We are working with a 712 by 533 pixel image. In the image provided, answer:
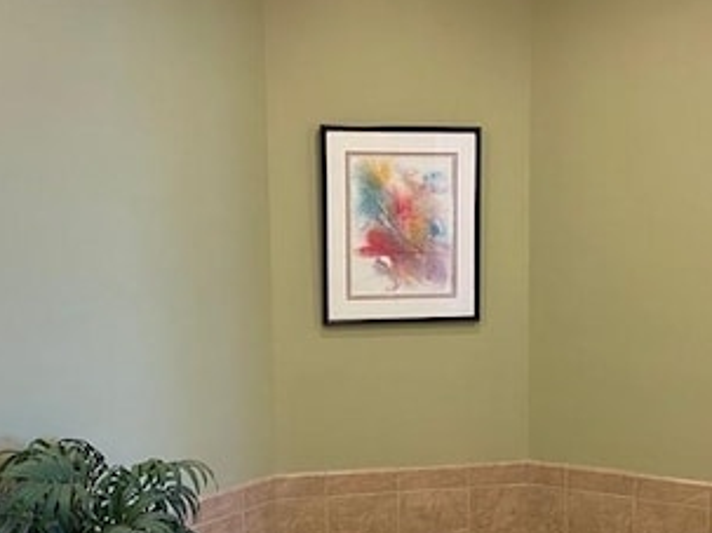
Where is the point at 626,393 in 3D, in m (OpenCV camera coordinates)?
(0.80, 0.37, 3.17)

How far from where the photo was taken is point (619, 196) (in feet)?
10.4

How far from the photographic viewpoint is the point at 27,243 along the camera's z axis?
2.53m

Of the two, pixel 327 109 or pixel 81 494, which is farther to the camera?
pixel 327 109

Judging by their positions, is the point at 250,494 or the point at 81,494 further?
the point at 250,494

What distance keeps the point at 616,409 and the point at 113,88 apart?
166 centimetres

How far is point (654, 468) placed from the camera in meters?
3.12

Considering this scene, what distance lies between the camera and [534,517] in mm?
3332

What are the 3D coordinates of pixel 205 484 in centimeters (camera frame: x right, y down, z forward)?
(-41, 60, 300)

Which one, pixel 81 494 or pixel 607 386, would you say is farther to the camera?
pixel 607 386

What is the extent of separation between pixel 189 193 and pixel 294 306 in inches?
19.5

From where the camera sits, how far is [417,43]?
3254 mm

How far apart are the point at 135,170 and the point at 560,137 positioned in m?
1.26

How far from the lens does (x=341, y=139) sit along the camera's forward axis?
322 cm

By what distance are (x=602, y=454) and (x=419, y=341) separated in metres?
0.65

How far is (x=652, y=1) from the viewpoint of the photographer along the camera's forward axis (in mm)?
3100

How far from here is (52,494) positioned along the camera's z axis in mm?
2238

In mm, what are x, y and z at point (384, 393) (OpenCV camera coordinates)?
(86, 383, 3283)

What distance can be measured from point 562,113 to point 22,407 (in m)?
1.74

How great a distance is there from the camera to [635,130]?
3.13m

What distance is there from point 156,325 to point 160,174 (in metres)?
0.39
